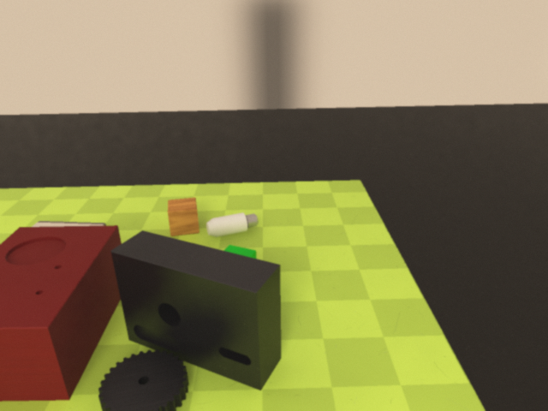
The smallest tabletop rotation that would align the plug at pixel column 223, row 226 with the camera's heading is 69 degrees.
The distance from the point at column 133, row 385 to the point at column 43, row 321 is 7 centimetres.
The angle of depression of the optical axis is 25 degrees.
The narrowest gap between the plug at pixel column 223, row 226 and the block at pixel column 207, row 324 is 12 centimetres.
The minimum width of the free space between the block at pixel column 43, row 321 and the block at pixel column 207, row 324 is 2 centimetres.
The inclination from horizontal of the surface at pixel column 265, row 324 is 90 degrees.
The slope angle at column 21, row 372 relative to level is 90 degrees.
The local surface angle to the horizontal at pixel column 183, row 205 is 1 degree.
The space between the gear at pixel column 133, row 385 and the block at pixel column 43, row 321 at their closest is 2 centimetres.
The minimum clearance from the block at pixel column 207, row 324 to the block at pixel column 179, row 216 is 13 centimetres.
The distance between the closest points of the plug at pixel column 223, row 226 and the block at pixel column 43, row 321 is 10 centimetres.
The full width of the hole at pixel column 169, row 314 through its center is 2 centimetres.
